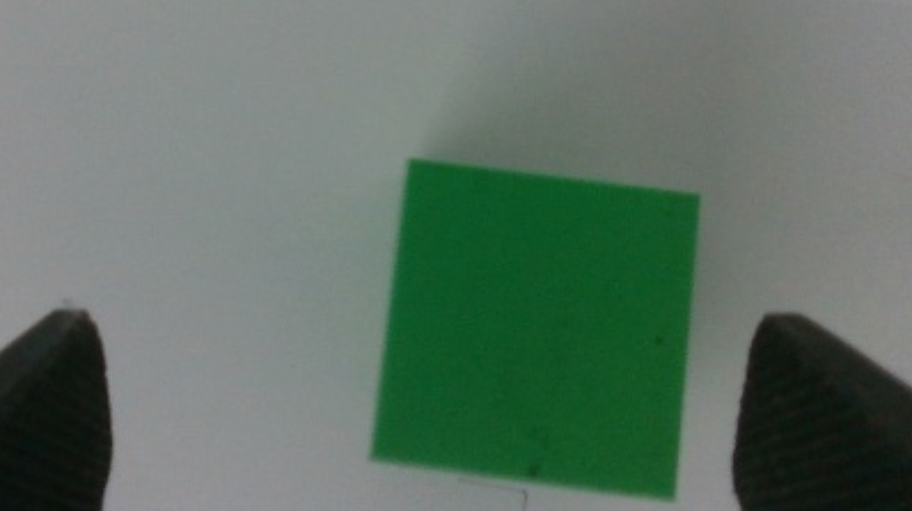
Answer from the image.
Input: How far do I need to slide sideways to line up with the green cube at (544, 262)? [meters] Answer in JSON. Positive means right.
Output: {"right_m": 0.025}
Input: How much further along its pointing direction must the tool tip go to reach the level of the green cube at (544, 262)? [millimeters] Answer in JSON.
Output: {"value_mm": 58}
